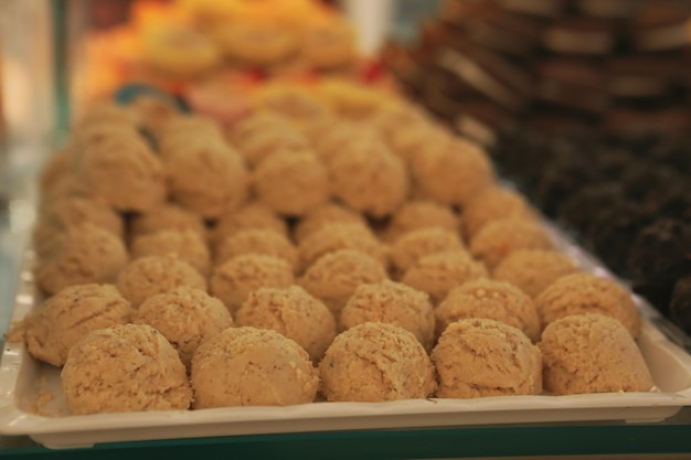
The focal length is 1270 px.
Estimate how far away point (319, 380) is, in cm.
47.0
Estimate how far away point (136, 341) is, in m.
0.457
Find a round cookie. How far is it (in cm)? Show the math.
Location: (125, 373)
Edges: (61, 372), (185, 373)
Size in pixels = √((185 - 61)² + (373 - 372)²) = 124 px
Actual size ≈ 4.4 cm
Depth = focal length · actual size / size in pixels = 1270 · 4.4 / 124 = 45.1 cm
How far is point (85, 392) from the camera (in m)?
0.443
